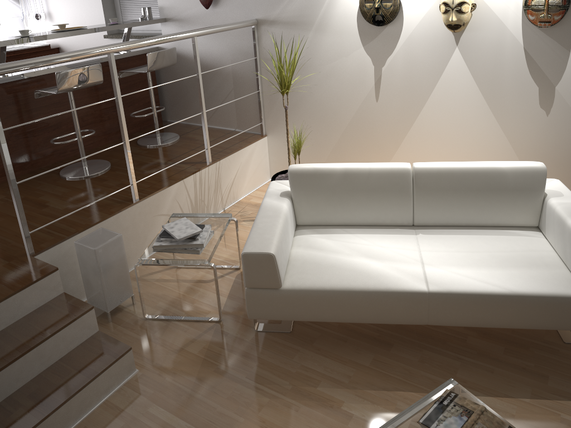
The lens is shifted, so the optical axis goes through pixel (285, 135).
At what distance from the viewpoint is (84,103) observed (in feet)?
14.2

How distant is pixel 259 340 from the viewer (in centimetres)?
259

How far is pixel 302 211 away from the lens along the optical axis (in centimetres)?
292

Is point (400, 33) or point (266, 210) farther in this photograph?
point (400, 33)

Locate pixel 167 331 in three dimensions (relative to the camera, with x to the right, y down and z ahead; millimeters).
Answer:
(-658, 1085, 2710)

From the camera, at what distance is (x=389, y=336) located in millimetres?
2558

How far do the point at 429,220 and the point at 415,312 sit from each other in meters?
0.64

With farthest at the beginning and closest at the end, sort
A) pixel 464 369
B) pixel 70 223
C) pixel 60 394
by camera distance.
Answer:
pixel 70 223 → pixel 464 369 → pixel 60 394

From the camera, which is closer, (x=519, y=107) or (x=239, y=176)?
(x=519, y=107)

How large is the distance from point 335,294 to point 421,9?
2.09 m

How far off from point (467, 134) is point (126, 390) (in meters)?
2.68

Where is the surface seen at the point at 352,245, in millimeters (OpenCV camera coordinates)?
(369, 602, 2680)

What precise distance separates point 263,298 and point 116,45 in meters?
1.77

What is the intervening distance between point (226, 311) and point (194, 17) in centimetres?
279

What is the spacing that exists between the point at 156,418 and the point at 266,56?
289cm

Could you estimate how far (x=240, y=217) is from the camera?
3.95 meters

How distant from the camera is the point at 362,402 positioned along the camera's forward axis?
2.18 metres

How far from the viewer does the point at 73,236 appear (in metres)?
2.91

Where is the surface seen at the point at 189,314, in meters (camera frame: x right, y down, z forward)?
(-0.56, 1.04, 2.84)

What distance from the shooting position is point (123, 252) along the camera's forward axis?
2.84 m

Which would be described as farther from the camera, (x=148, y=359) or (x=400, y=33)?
(x=400, y=33)

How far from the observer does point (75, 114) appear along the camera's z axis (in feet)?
12.4

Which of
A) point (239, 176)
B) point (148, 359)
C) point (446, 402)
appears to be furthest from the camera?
point (239, 176)
